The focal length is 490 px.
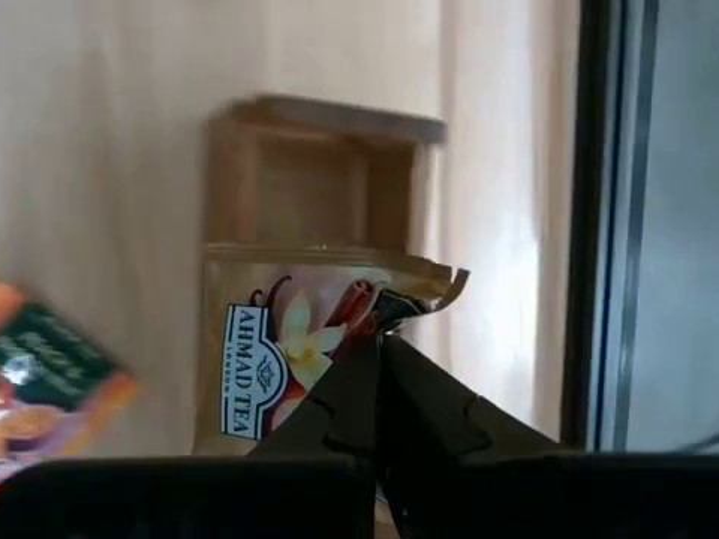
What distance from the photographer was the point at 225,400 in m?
0.121

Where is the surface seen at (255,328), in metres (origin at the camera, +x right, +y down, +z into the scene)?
(-0.026, 0.015, 0.119)

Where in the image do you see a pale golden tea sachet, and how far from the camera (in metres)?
[292, 355], 0.115 metres

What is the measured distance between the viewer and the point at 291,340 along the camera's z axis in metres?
0.115

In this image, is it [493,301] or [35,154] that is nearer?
[35,154]

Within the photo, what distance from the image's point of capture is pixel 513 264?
0.288 m

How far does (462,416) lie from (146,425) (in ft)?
0.591

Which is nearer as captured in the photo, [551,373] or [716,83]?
[551,373]

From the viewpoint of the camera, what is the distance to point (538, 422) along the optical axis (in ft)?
1.031

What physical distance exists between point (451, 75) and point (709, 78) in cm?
174.9

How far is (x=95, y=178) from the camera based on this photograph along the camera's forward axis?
0.588 feet

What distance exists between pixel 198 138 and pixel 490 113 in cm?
15.6

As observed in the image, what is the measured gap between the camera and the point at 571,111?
11.47 inches

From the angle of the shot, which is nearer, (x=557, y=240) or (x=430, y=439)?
(x=430, y=439)

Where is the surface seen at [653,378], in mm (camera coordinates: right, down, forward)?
(973, 360, 1656)

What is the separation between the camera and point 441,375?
8.4 cm

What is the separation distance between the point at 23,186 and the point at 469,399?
174 millimetres

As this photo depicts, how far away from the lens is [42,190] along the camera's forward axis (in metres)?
0.172
